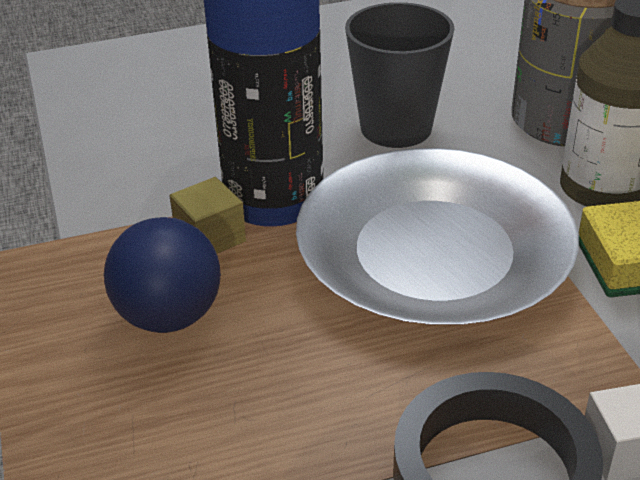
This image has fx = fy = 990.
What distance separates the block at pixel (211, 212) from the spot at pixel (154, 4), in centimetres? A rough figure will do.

around 207 cm

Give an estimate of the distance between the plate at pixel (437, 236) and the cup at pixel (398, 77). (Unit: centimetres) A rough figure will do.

around 12 cm

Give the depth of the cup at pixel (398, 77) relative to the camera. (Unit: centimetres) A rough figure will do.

around 68 cm

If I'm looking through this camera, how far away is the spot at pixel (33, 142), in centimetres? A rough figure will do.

around 208 cm

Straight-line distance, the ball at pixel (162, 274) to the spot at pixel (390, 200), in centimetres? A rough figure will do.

around 19 cm

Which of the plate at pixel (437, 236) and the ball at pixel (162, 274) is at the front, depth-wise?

the ball

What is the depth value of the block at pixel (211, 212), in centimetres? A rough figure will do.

around 62 cm

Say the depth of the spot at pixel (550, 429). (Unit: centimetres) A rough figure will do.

around 51 cm

